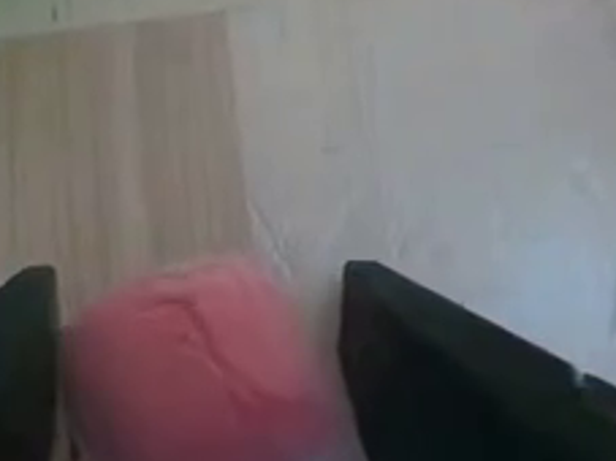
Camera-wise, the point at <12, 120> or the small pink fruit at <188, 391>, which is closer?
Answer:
The small pink fruit at <188, 391>.
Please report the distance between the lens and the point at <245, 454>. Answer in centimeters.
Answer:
9.4 cm.
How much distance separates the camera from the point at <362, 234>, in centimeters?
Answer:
12.0 cm.
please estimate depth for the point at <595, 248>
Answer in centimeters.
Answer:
12.1 cm.
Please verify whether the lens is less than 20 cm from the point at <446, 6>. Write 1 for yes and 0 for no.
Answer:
1
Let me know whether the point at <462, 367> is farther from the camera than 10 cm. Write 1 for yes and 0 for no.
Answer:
0
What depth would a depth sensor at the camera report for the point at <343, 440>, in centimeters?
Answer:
11.3 cm.
